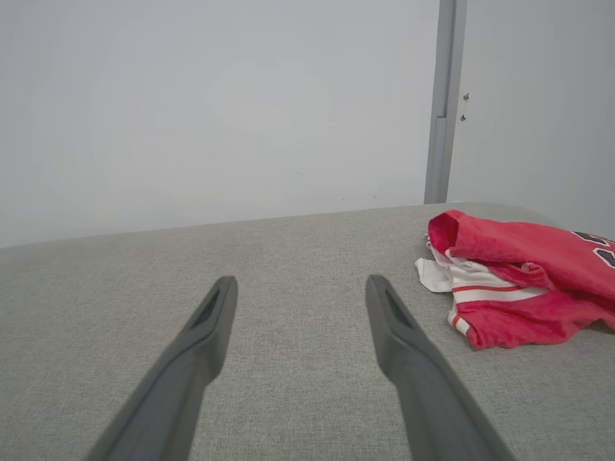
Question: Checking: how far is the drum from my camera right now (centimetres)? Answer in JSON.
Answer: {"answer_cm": null}

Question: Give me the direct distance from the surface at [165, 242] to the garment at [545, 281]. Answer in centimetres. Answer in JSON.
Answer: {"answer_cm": 44.0}

